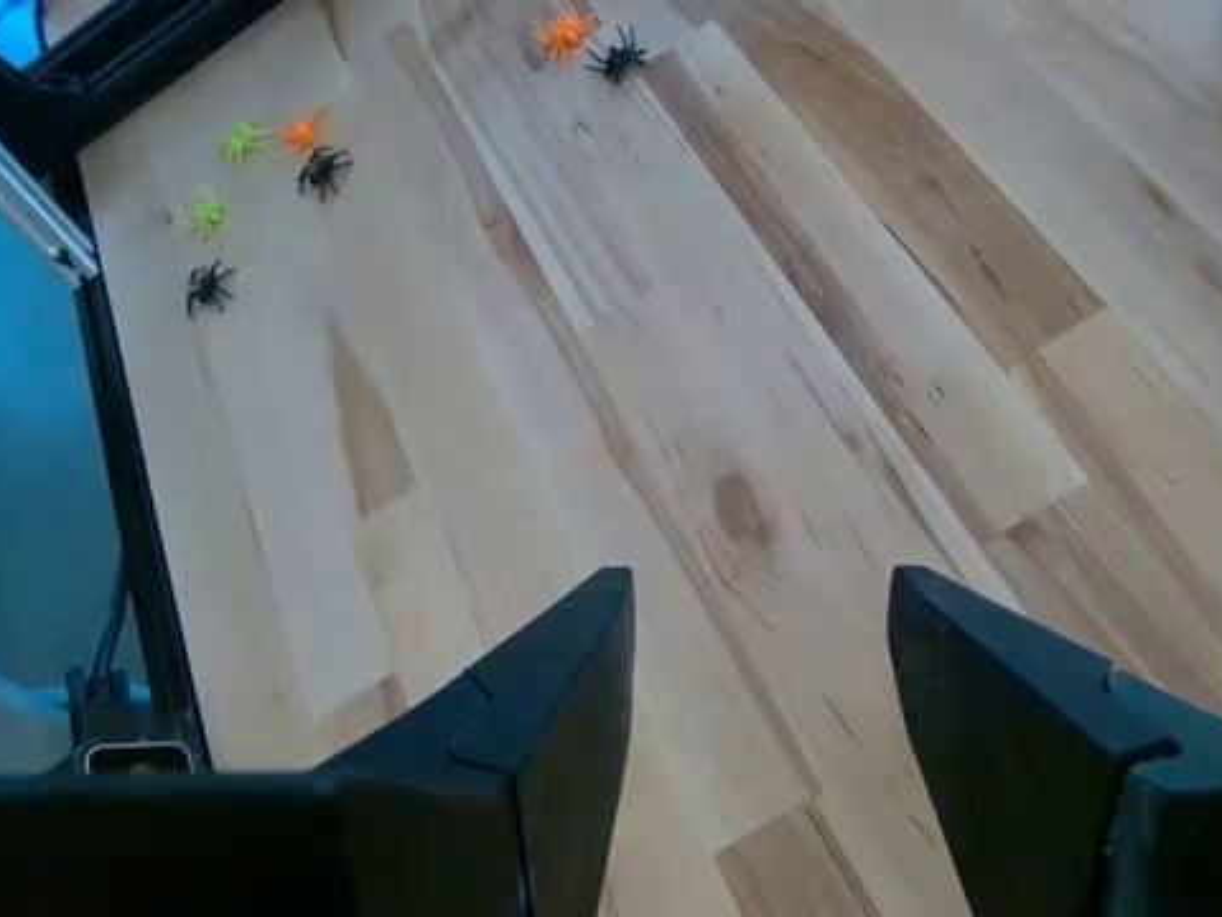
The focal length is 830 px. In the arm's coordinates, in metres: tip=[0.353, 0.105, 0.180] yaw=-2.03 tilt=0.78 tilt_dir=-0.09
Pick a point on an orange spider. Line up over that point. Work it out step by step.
Orange spider: pixel (563, 42)
Spot straight below the gripper: (917, 699)
Gap right in the image: about -0.146 m
Gap up in the image: about 0.327 m
Image right, in the arm's axes = (cos(yaw), sin(yaw)) = (cos(-2.03), sin(-2.03)) = (-0.443, -0.896)
Image up, in the arm's axes = (-sin(yaw), cos(yaw)) = (0.896, -0.443)
Move = gap right * image right + gap up * image up = -0.146 * (-0.443, -0.896) + 0.327 * (0.896, -0.443) = (0.358, -0.014) m
Target = tip + move = (0.353, 0.105) + (0.358, -0.014) = (0.711, 0.091) m
Length of the move = sqrt(0.358^2 + (-0.014)^2) = 0.358 m
Lined up before moving (within 0.02 m)? 0.358 >= 0.02, so no
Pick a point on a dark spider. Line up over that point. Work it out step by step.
Dark spider: pixel (625, 54)
Spot straight below the gripper: (917, 699)
Gap right in the image: about -0.112 m
Gap up in the image: about 0.308 m
Image right, in the arm's axes = (cos(yaw), sin(yaw)) = (cos(-2.03), sin(-2.03)) = (-0.443, -0.896)
Image up, in the arm's axes = (-sin(yaw), cos(yaw)) = (0.896, -0.443)
Move = gap right * image right + gap up * image up = -0.112 * (-0.443, -0.896) + 0.308 * (0.896, -0.443) = (0.326, -0.036) m
Target = tip + move = (0.353, 0.105) + (0.326, -0.036) = (0.679, 0.069) m
Length of the move = sqrt(0.326^2 + (-0.036)^2) = 0.328 m
Lined up before moving (within 0.02 m)? 0.328 >= 0.02, so no
